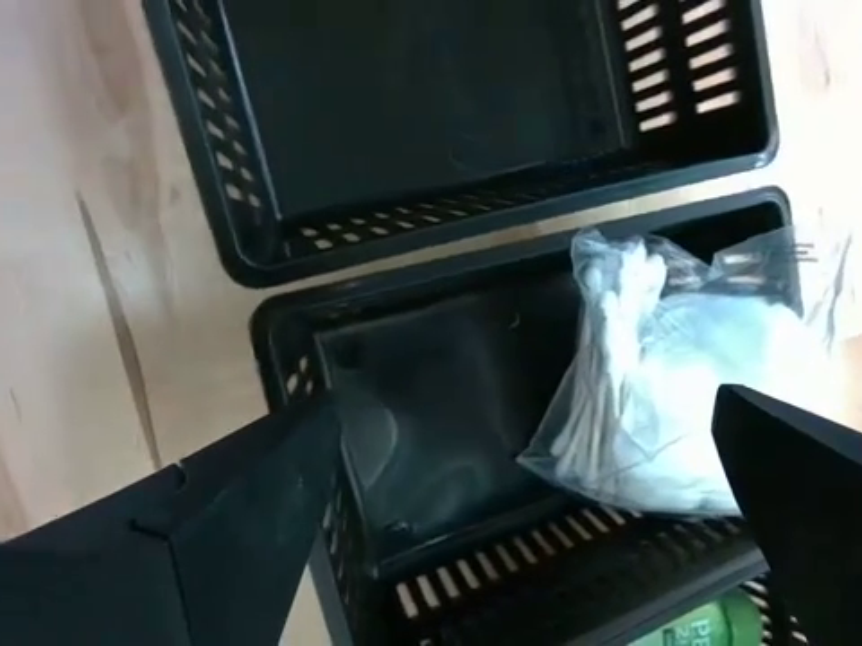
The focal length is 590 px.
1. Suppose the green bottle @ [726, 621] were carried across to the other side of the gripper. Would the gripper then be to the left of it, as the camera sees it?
no
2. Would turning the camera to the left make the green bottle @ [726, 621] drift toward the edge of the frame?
yes
